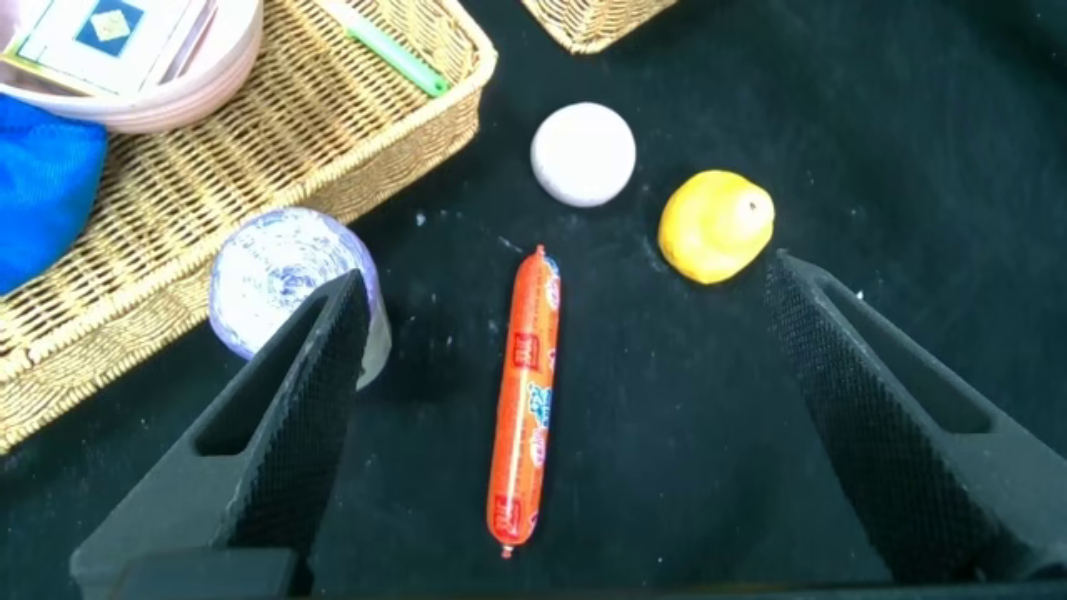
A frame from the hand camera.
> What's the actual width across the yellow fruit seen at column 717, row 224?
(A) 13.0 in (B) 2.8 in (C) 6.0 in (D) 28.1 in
B
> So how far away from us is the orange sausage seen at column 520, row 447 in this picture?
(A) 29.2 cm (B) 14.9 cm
A
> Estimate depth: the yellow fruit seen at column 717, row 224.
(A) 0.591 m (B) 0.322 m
B
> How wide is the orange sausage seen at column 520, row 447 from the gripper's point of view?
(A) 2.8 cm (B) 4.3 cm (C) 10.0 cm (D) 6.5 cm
A
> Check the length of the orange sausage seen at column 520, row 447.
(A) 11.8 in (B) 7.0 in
B
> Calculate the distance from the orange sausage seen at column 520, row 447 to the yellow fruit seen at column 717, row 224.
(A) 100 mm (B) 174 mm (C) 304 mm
B
